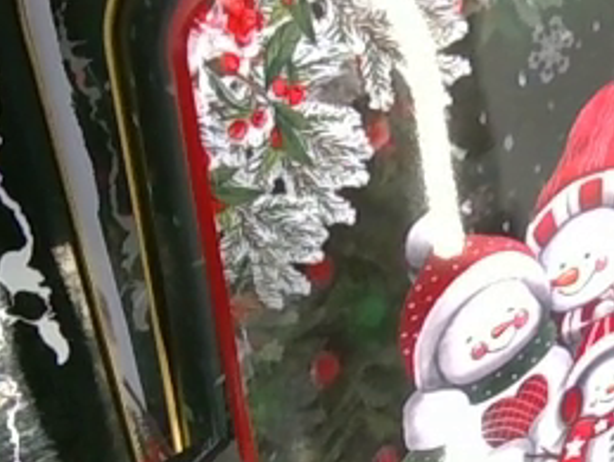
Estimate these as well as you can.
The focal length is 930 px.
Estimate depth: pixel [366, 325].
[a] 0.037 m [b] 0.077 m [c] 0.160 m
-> c
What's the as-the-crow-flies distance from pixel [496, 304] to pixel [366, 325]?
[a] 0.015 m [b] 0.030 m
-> b
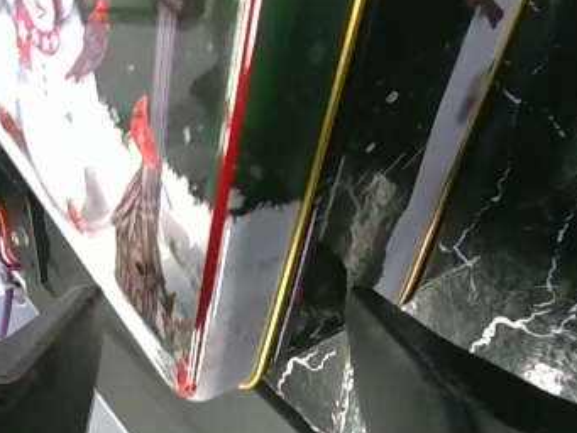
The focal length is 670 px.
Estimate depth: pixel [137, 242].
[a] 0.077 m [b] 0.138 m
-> b
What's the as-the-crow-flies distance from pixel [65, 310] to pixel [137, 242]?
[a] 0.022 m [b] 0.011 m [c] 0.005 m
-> a
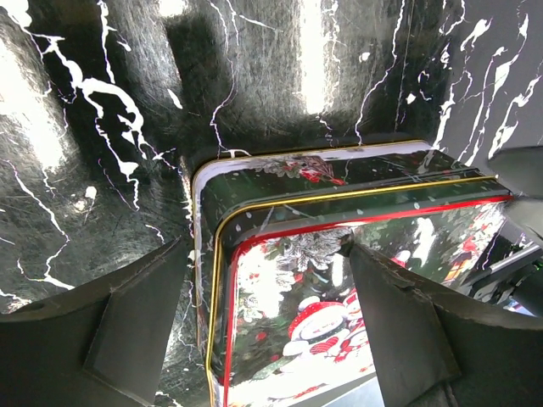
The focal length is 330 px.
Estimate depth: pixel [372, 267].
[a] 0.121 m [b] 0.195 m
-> a
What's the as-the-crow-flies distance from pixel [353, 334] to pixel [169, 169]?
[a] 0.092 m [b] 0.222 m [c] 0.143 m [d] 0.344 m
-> c
